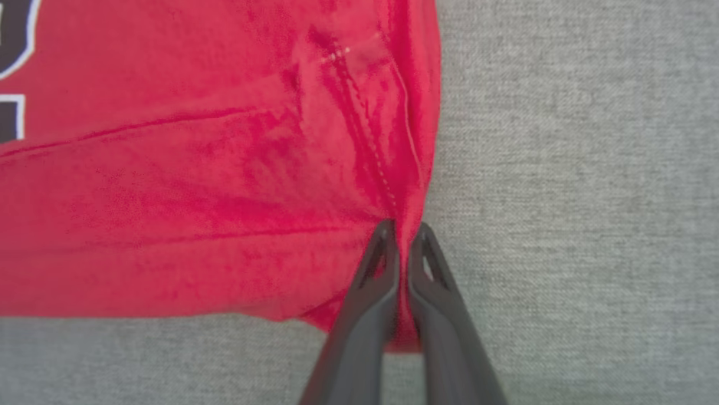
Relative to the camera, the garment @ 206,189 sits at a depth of 0.120 meters.
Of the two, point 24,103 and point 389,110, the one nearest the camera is point 389,110.
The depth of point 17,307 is 0.133 meters.
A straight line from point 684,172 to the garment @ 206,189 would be 0.140 meters long.
